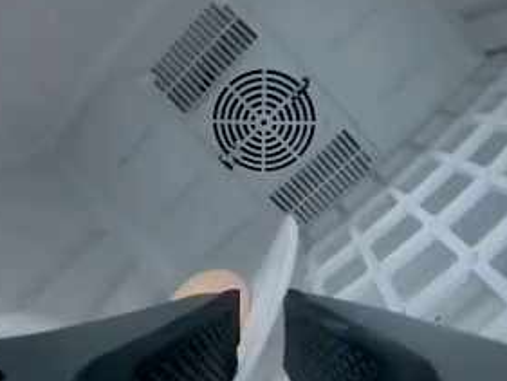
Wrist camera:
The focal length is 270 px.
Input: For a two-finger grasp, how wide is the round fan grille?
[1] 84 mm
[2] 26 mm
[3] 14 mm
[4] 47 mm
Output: [1]
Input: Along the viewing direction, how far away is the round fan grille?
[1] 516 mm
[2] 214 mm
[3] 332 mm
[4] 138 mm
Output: [2]
